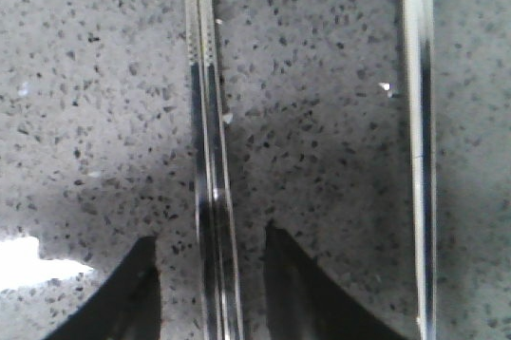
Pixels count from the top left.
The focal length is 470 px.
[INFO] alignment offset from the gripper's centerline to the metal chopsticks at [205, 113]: 0.1 in to the left / 1.2 in up
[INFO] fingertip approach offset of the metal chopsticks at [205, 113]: 1.2 in
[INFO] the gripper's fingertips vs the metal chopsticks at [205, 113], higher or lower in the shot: lower
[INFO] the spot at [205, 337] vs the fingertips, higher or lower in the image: lower
